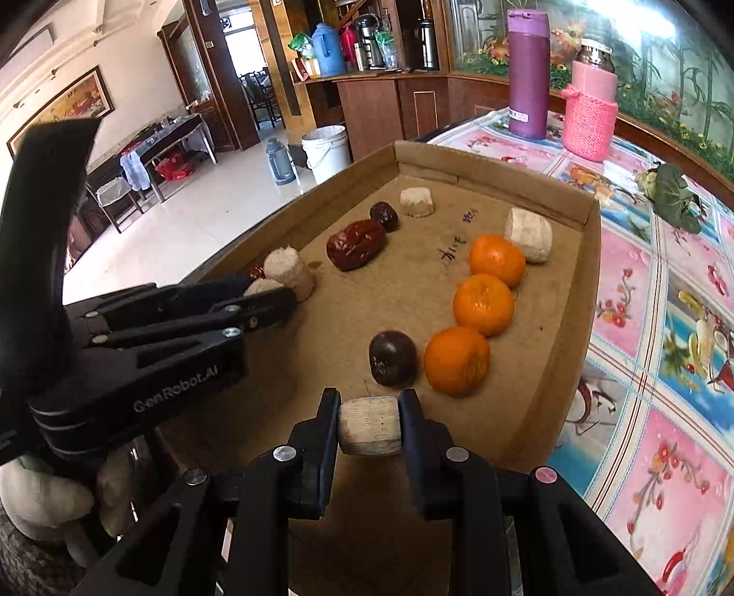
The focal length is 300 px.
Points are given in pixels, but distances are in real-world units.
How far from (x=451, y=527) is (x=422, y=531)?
13mm

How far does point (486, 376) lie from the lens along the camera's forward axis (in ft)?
0.453

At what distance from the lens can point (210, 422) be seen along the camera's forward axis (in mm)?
143

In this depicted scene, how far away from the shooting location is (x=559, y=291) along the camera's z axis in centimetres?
16.6

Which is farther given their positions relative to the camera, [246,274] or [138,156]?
[138,156]

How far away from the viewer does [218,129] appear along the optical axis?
3025 millimetres

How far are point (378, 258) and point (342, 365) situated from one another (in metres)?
0.084

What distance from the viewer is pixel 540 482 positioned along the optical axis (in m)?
0.058

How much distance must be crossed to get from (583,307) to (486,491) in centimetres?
11.9

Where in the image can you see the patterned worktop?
[660, 354]

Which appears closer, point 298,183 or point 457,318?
point 457,318

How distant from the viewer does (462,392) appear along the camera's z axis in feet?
0.411

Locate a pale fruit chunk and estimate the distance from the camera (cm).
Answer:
(369, 426), 10.1 cm

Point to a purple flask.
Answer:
(529, 74)

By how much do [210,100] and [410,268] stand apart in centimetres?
402.5

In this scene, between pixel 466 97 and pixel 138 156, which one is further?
pixel 138 156

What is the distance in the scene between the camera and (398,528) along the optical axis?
9.8 centimetres

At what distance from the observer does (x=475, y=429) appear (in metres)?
0.122

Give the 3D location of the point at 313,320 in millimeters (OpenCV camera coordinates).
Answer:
(-32, 14, 179)

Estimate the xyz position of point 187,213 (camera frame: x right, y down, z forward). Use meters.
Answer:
(-1.557, -0.769, 2.180)
